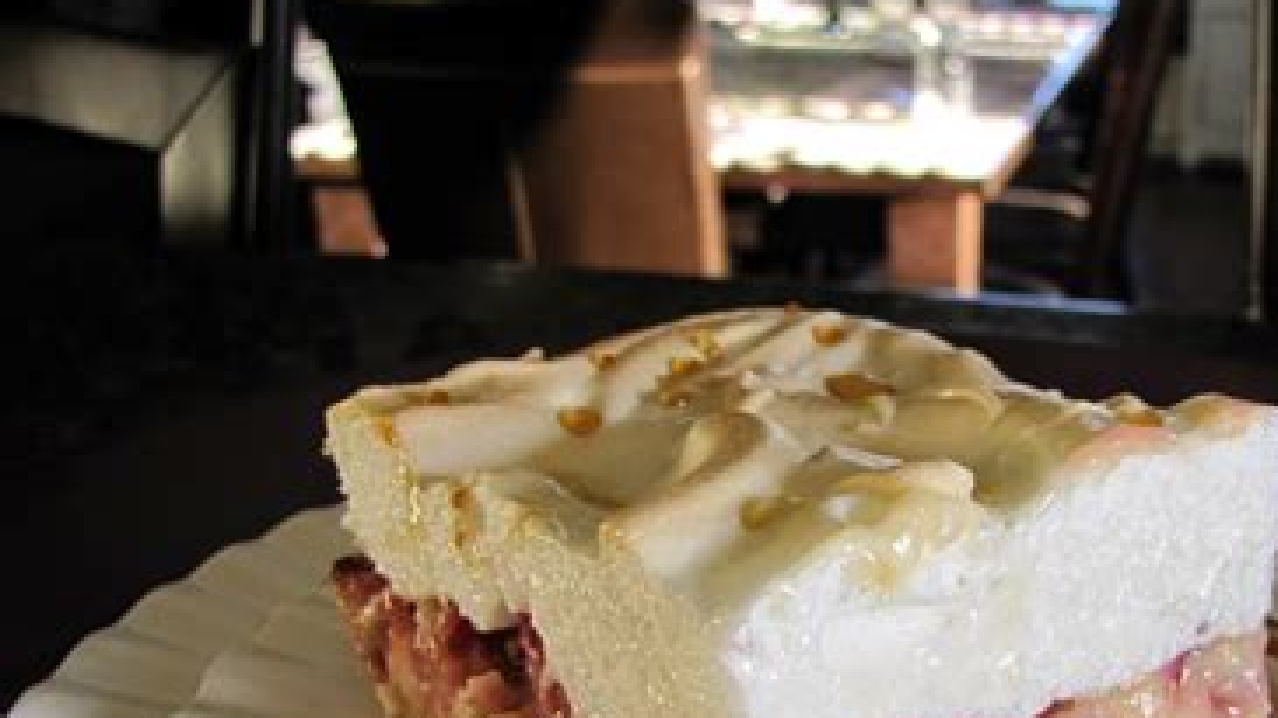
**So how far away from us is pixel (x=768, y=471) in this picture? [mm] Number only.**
239

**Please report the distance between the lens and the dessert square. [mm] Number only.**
226

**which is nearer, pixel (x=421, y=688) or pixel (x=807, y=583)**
pixel (x=807, y=583)

